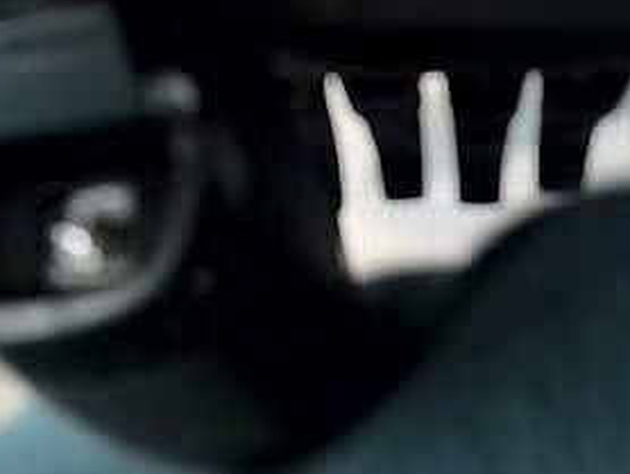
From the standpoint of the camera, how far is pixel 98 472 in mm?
96

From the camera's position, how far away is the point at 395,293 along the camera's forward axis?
97mm

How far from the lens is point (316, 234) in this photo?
7.4 centimetres

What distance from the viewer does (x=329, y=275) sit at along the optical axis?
78 millimetres

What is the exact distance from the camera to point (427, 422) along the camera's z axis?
0.08m

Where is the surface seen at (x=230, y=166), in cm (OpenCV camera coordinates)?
(-0.7, -0.6, 6.2)

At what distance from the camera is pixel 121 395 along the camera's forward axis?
0.225 ft

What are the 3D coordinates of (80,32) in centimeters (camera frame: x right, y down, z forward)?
(-1.7, -1.6, 5.7)

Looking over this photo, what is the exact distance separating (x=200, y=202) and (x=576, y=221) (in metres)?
0.06

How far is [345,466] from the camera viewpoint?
79 mm

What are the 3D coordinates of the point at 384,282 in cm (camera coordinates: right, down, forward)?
(1.0, 0.7, 9.9)

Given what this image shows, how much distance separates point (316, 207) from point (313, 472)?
3.0 cm

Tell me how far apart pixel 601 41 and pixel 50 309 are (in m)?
0.06

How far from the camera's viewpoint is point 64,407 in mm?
70

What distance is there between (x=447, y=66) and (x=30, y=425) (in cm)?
8.6

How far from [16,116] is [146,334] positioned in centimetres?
2.0

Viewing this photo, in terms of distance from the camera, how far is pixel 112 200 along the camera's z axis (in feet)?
0.21

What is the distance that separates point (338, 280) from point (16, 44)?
3.9cm
